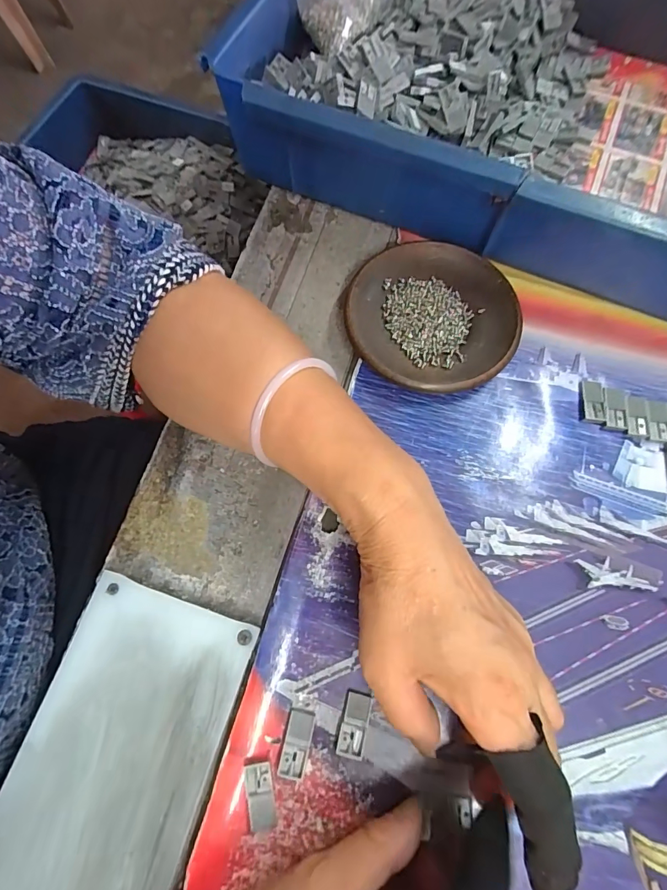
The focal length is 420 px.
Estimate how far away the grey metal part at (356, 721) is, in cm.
21.9
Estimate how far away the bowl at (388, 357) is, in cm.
28.6
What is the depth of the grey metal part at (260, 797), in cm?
20.8
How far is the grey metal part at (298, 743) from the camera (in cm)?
21.5
